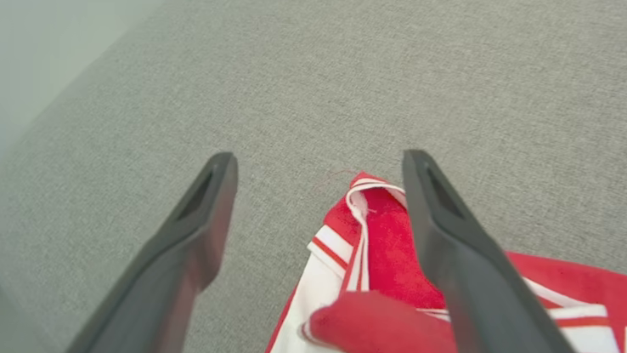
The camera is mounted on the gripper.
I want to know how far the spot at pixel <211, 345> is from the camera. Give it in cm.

26.7 cm

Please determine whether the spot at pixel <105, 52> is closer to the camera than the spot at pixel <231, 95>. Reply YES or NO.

NO

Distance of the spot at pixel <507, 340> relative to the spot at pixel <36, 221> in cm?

41.4 cm

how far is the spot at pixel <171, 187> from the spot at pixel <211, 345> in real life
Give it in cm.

12.5 cm

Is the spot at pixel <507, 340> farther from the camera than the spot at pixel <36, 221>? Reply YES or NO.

NO

